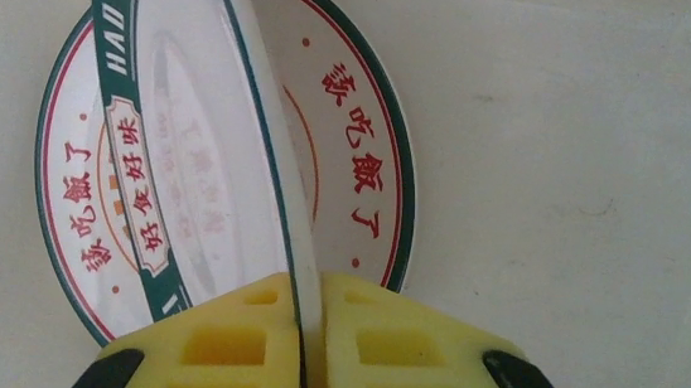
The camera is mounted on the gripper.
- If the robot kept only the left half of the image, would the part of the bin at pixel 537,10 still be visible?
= no
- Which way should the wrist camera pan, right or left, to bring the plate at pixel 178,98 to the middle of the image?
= left
